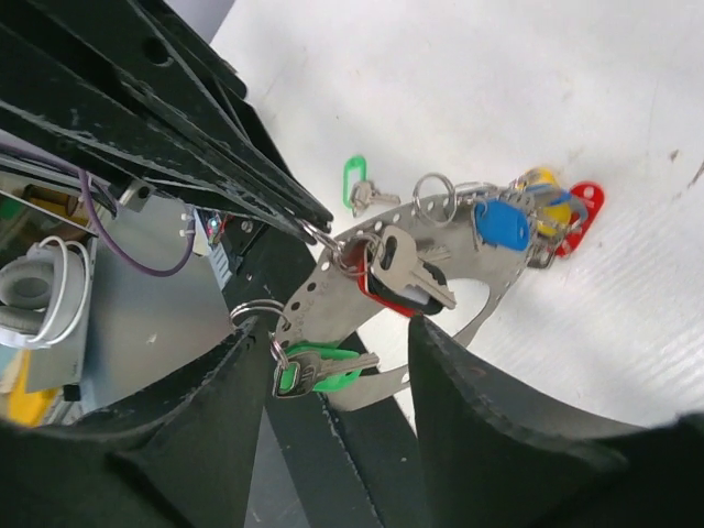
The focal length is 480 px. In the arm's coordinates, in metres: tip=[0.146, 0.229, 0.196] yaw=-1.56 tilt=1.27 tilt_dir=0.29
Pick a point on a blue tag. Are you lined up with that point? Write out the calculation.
Blue tag: pixel (501, 220)
Where the gripper would land if lowered straight down: (553, 362)
Gap right in the picture ≈ 0.017 m (measured parallel to the ground, though from here the point appears left of the landing spot)
Gap up in the picture ≈ 0.057 m
Picture right, in the arm's axes = (cos(yaw), sin(yaw)) = (cos(-1.56), sin(-1.56)) = (0.011, -1.000)
Picture up, in the arm's axes = (-sin(yaw), cos(yaw)) = (1.000, 0.011)
Move = gap right * picture right + gap up * picture up = 0.017 * (0.011, -1.000) + 0.057 * (1.000, 0.011) = (0.057, -0.016) m
Target = tip + move = (0.146, 0.229) + (0.057, -0.016) = (0.203, 0.213) m
Length of the move = sqrt(0.057^2 + (-0.016)^2) = 0.059 m
Lined up (within 0.02 m)? 0.059 >= 0.02, so no
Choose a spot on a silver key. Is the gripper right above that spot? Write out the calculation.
Silver key: pixel (400, 272)
Where the gripper would land if lowered straight down: (553, 362)
Gap right in the picture ≈ -0.001 m
Gap up in the picture ≈ 0.024 m
Picture right, in the arm's axes = (cos(yaw), sin(yaw)) = (cos(-1.56), sin(-1.56)) = (0.011, -1.000)
Picture up, in the arm's axes = (-sin(yaw), cos(yaw)) = (1.000, 0.011)
Move = gap right * picture right + gap up * picture up = -0.001 * (0.011, -1.000) + 0.024 * (1.000, 0.011) = (0.024, 0.001) m
Target = tip + move = (0.146, 0.229) + (0.024, 0.001) = (0.170, 0.230) m
Length of the move = sqrt(0.024^2 + 0.001^2) = 0.024 m
Lined up (within 0.02 m)? 0.024 >= 0.02, so no
